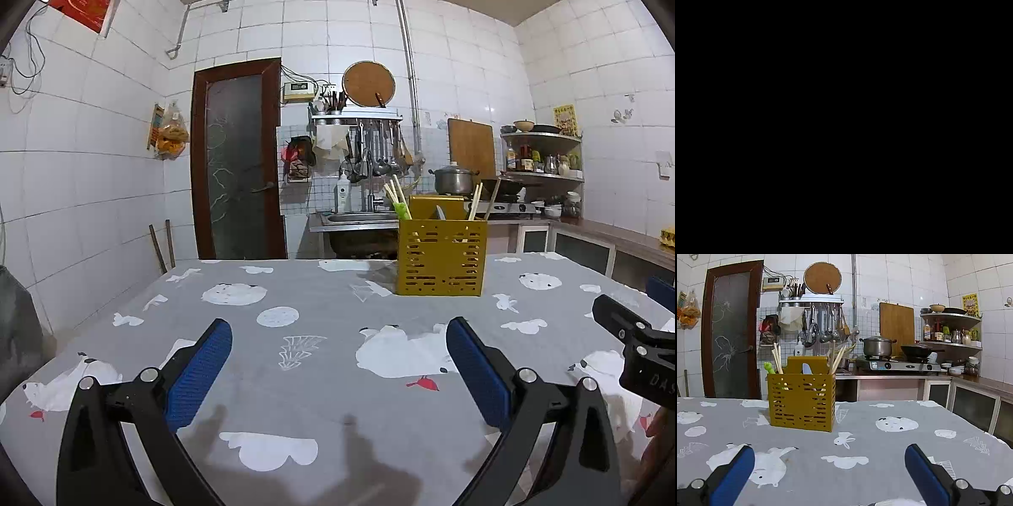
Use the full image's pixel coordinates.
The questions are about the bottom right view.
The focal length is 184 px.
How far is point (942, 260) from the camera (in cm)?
165.8
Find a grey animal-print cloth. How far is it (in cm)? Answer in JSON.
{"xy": [846, 461], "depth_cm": 28.9}
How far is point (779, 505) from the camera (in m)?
0.187
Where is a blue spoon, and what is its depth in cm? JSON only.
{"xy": [806, 368], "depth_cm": 44.5}
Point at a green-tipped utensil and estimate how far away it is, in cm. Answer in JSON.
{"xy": [769, 368], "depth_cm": 39.5}
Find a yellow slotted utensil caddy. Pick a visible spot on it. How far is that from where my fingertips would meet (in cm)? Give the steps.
Where the fingertips would meet: pixel (830, 442), depth ≈ 12.9 cm
Yellow slotted utensil caddy: pixel (802, 400), depth ≈ 40.2 cm
Ahead = object depth - fingertip depth = 40.2 - 12.9 = 27.3 cm
Right of the fingertips ≈ -5.9 cm
Down from the fingertips ≈ -1.7 cm
Total distance = √(ahead² + right² + down²) = √(27.3² + (-5.9)² + (-1.7)²) = 28.0 cm
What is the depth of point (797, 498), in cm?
20.3
